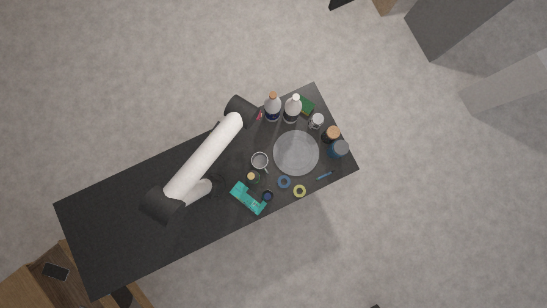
1. Taking depth into account, what's the distance between the bottle at 253,176 and the surface at 346,147?
A) 0.44 meters
B) 0.07 meters
C) 0.13 meters
D) 0.24 meters
A
2. Taking depth into account, what's the distance between the jar at 315,121 and the surface at 295,140?
A) 0.33 meters
B) 0.16 meters
B
3. Taking depth into account, what's the distance between the surface at 450,78 and the surface at 174,258?
A) 1.04 meters
B) 2.25 meters
B
4. Taking depth into account, what's the distance between the surface at 294,190 and the surface at 201,183?
A) 0.29 meters
B) 1.22 meters
C) 0.47 meters
D) 0.75 meters
C
5. How much more distant than the bottle at 253,176 is the surface at 174,258?
A) 0.18 meters
B) 0.11 meters
C) 0.06 meters
D) 0.04 meters
A
6. Depth to the jar at 315,121, please.
A) 0.57 meters
B) 1.23 meters
B
7. Depth estimate for the surface at 31,300, please.
A) 1.38 meters
B) 9.96 meters
C) 5.16 meters
D) 2.67 meters
A
